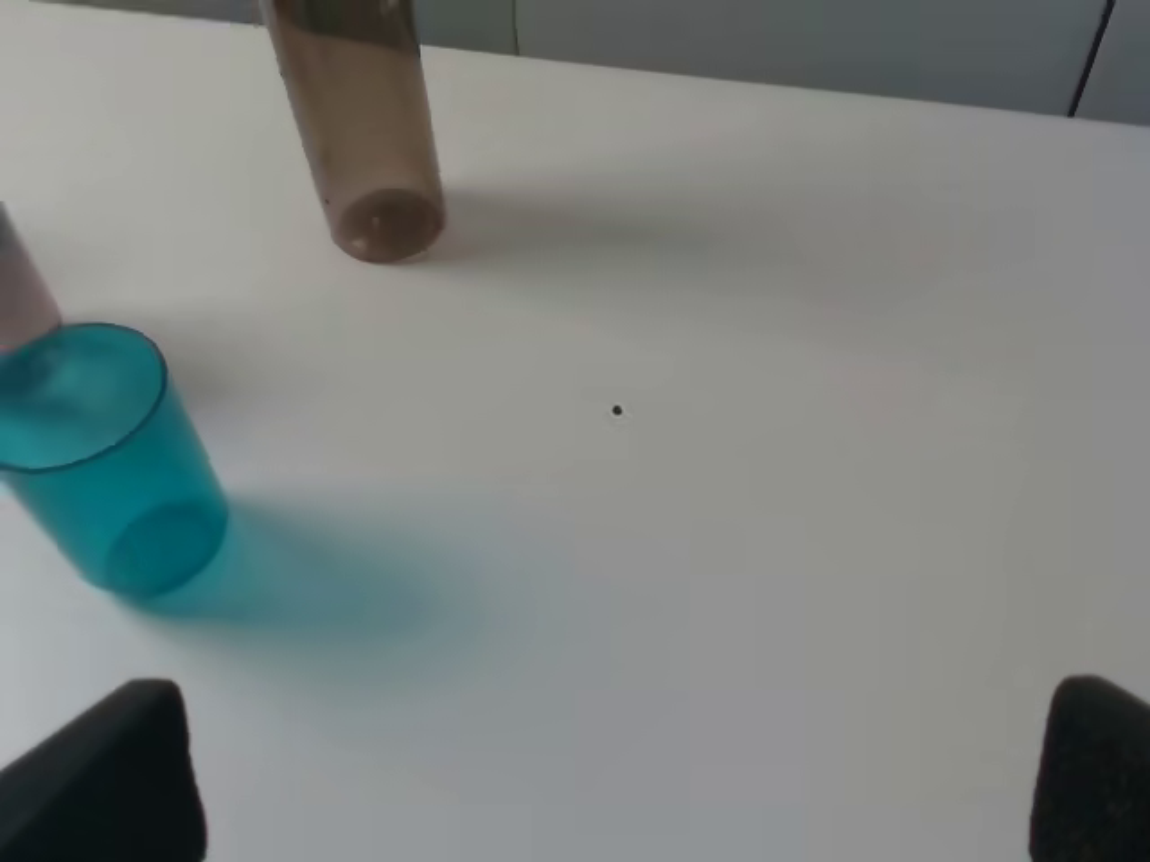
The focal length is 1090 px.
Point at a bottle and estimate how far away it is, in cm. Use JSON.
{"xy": [363, 133], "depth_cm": 50.4}
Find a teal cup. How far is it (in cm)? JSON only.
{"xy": [101, 460], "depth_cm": 37.0}
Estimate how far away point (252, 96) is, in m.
0.65
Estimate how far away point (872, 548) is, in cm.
44.2
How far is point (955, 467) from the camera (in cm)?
46.8
